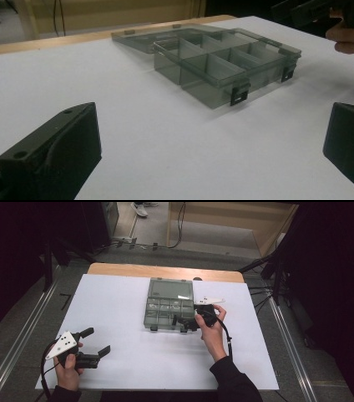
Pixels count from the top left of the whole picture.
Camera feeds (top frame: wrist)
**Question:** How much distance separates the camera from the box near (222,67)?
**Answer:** About 297 mm.

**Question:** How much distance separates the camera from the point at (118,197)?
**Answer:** About 173 mm.

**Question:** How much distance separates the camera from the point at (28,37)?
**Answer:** About 1595 mm.

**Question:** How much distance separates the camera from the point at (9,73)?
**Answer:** About 312 mm.

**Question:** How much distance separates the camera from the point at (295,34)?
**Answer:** About 573 mm.

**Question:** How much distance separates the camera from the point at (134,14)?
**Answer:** About 1663 mm.

